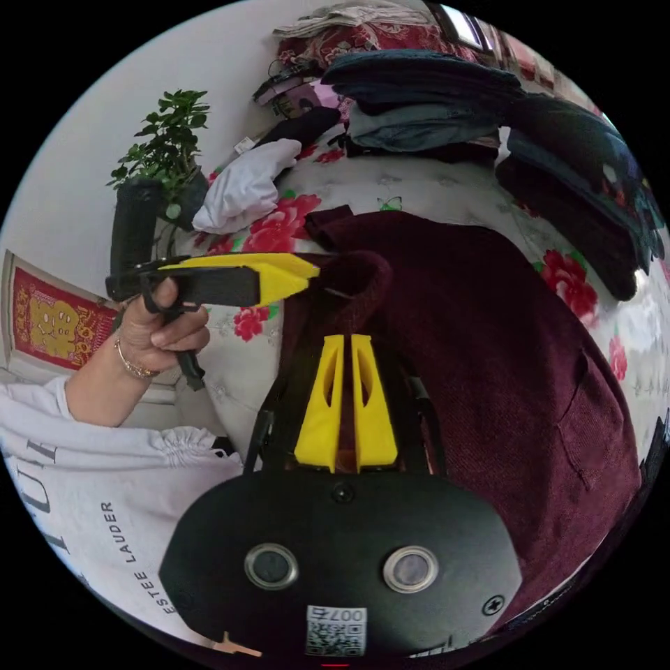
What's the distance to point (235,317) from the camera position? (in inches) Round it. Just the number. 15
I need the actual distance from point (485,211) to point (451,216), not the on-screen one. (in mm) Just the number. 75
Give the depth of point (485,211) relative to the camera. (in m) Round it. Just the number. 0.25
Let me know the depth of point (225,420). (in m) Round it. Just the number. 0.31
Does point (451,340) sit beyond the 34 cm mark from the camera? no
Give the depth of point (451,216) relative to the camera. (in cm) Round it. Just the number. 27
